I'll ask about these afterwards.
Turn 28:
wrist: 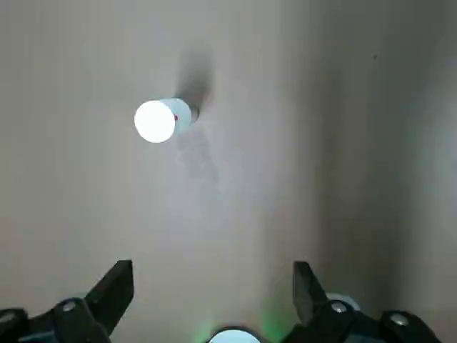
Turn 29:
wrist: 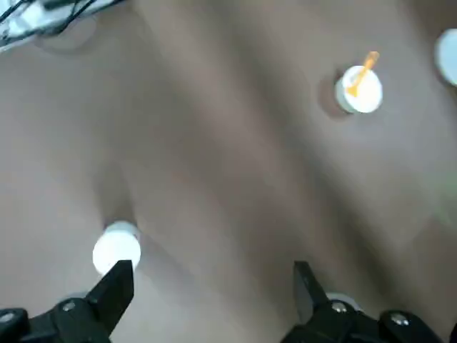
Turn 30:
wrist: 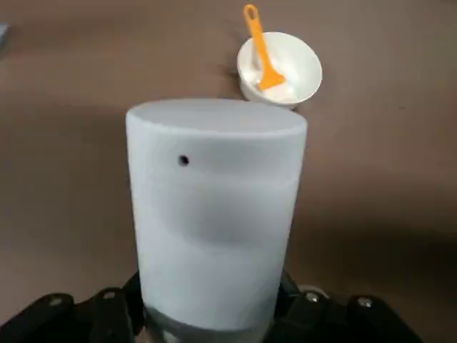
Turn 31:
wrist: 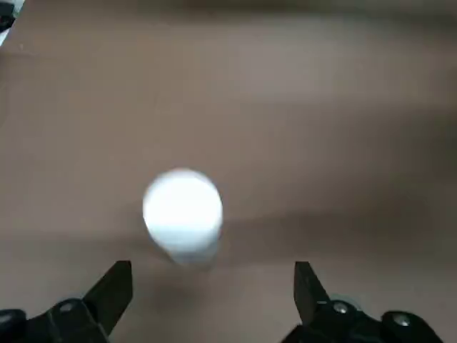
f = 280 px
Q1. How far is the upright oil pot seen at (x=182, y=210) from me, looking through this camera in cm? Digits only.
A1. 21.3

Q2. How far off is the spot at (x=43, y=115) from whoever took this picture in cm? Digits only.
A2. 45.5

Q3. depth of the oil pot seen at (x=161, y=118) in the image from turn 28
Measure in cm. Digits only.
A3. 40.1

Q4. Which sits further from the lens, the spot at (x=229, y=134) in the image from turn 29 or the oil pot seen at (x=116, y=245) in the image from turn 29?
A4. spot at (x=229, y=134) in the image from turn 29

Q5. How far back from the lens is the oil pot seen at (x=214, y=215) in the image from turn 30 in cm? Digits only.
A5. 8.0

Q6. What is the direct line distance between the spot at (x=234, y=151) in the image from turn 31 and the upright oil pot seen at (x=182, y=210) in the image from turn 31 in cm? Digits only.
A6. 24.4

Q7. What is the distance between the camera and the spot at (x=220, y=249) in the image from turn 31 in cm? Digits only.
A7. 38.2

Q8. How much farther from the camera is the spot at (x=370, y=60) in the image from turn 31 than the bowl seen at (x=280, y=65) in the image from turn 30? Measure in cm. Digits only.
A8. 14.9

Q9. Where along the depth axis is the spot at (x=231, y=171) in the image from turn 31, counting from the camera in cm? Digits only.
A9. 43.1

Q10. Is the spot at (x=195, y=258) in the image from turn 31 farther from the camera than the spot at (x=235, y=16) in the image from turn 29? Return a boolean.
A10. false

